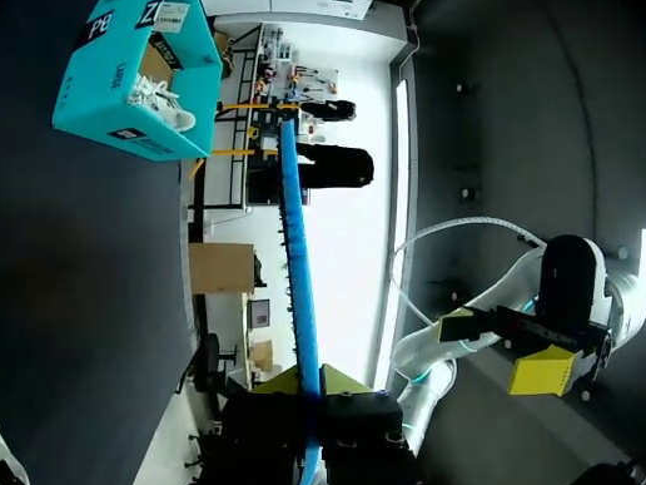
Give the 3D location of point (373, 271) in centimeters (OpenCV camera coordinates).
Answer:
(67.3, 37.6, 344.9)

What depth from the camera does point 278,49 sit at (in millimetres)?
2698

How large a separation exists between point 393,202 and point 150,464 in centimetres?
387.7

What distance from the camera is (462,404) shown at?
2.531m

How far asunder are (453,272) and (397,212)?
111.3 centimetres

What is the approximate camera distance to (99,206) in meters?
0.350

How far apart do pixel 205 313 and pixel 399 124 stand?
342.1 cm

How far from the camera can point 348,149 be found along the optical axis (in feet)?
6.776

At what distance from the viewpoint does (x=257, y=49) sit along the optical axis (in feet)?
7.873

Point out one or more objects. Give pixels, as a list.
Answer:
- insole (298, 271)

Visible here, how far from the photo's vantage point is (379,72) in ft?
10.577

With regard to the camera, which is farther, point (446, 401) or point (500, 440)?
point (446, 401)

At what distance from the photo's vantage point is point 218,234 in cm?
301.6

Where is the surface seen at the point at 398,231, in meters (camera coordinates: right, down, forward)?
(0.910, -0.144, 3.097)

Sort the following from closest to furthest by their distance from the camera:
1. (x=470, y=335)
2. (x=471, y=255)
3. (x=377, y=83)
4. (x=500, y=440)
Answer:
(x=470, y=335) → (x=500, y=440) → (x=471, y=255) → (x=377, y=83)

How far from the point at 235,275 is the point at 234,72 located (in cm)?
268.8

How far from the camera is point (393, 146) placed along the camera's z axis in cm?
332.8

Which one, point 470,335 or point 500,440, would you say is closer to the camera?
point 470,335
